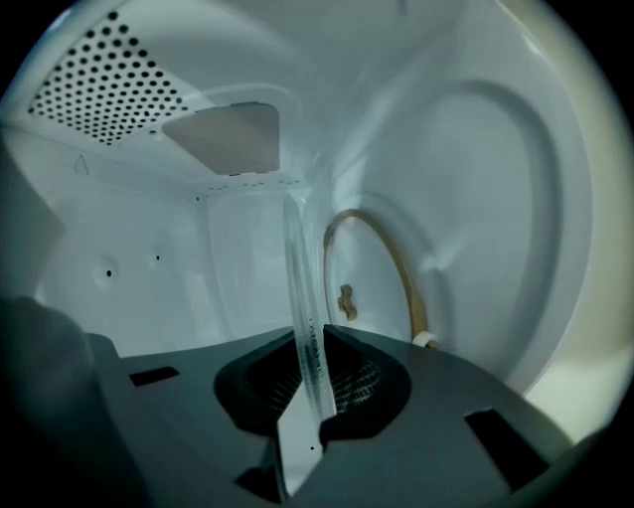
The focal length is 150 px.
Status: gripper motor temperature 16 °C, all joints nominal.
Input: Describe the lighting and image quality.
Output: dim, cool-toned, slightly soft, dark corners
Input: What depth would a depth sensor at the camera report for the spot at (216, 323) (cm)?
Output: 22.4
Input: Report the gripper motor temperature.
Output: 16 °C
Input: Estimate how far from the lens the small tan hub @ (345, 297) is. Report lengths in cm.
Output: 13.7
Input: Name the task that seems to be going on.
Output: reaching inside a microwave
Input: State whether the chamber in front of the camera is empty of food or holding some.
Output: No food is visible in the chamber.
